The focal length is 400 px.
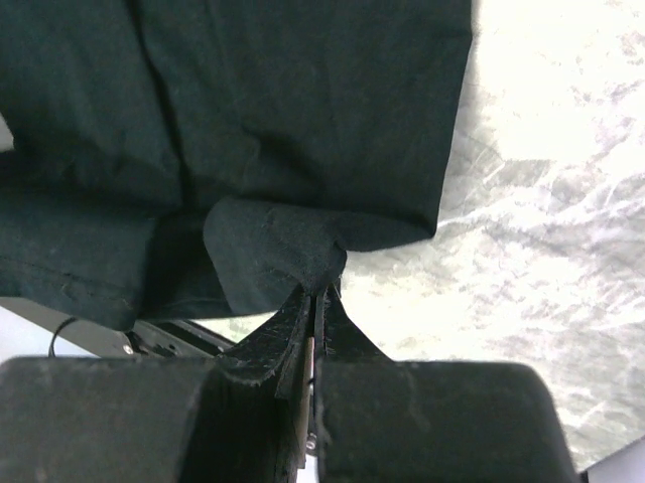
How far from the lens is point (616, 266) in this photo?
0.18 meters

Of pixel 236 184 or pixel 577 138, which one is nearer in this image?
pixel 577 138

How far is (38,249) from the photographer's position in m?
0.20

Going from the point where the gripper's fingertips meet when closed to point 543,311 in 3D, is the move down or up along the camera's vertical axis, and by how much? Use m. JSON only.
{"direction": "down", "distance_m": 0.020}

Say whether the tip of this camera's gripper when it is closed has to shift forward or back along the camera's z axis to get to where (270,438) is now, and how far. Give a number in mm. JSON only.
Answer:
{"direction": "back", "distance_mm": 92}

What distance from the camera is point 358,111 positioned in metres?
0.17

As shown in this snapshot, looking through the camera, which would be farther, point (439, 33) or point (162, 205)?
point (162, 205)

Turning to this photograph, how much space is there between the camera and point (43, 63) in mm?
214

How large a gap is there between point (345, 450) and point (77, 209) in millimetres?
231

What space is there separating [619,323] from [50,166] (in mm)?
333

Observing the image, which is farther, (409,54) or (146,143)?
(146,143)

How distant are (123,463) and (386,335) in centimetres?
23.5

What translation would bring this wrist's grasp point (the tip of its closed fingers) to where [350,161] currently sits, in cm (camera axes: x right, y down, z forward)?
(1.5, -5.6, 3.9)

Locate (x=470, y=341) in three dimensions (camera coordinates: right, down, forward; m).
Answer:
(0.083, 0.061, 0.235)

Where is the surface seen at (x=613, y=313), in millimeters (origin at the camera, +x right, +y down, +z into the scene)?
(142, 37, 197)

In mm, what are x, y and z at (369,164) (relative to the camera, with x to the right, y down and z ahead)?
(18, -35, 186)

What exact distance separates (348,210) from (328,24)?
0.08 meters

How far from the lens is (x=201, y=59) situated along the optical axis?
0.18 meters

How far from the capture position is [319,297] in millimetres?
123

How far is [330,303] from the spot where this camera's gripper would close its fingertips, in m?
0.03

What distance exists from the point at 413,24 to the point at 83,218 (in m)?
0.19

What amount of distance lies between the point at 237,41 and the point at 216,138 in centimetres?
4.9

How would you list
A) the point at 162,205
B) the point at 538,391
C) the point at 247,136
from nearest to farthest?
the point at 538,391, the point at 247,136, the point at 162,205

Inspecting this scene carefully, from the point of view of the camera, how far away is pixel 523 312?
0.21 m

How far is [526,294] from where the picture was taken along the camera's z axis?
207 millimetres

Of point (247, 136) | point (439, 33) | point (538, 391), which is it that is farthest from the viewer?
point (247, 136)

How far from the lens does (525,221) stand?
0.19 m
